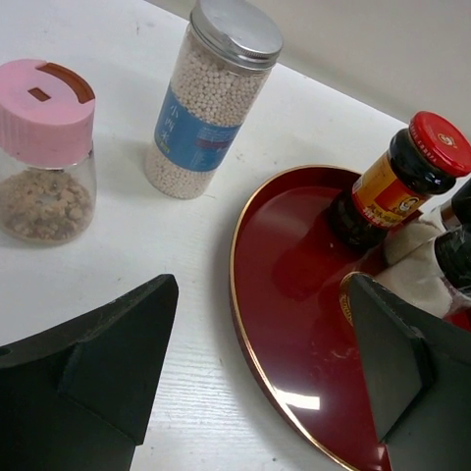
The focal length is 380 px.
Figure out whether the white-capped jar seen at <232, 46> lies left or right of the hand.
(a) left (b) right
a
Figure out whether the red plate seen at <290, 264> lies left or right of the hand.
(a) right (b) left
a
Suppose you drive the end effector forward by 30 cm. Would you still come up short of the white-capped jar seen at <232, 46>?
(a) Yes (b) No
b
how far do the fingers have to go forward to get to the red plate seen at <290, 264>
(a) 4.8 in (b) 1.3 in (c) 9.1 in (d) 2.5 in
a
